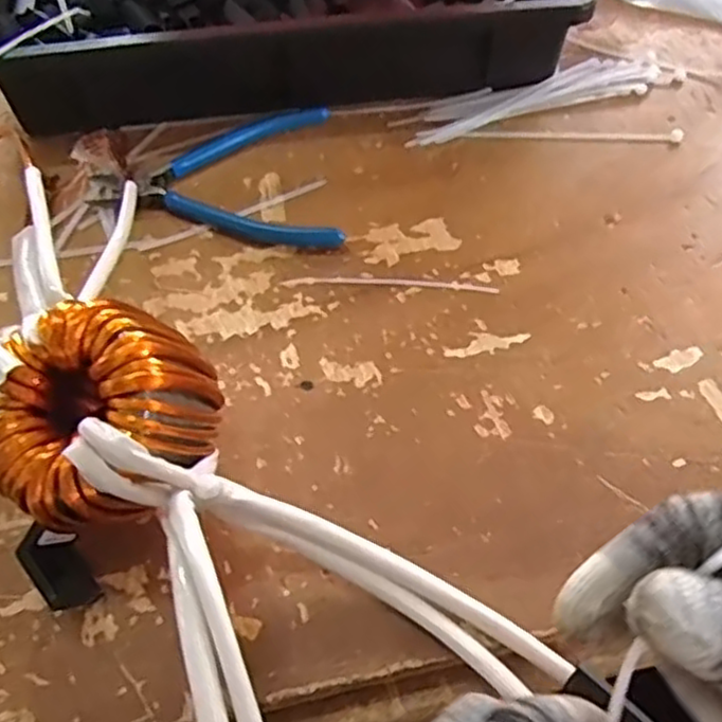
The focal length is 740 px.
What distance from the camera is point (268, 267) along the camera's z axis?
0.40m

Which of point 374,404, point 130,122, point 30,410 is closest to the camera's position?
point 30,410

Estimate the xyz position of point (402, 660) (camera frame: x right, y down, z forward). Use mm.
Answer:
(16, 113, 279)

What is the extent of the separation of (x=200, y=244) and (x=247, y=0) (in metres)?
0.19

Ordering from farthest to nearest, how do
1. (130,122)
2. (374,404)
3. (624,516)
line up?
(130,122) > (374,404) > (624,516)

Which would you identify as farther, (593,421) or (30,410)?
(593,421)

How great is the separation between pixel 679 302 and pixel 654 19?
270 millimetres

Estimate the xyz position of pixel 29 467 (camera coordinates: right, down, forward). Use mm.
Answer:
(-122, 39, 272)

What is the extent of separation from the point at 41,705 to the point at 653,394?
28.9 centimetres

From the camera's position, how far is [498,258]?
400mm

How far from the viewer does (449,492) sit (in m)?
0.32

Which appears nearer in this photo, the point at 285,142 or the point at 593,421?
the point at 593,421

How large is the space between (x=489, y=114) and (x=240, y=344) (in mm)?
228

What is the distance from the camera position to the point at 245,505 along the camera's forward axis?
11.10 inches

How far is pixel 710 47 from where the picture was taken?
512 millimetres

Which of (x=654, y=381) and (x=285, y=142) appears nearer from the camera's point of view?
(x=654, y=381)

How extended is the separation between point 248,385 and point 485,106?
0.821 ft

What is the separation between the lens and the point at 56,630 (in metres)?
0.29

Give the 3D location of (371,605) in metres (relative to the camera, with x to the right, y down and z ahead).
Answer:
(0.004, 0.096, 0.291)

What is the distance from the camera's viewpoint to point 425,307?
1.247ft

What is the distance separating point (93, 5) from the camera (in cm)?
47.5

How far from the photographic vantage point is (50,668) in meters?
0.28

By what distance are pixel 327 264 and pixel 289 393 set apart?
0.279 feet
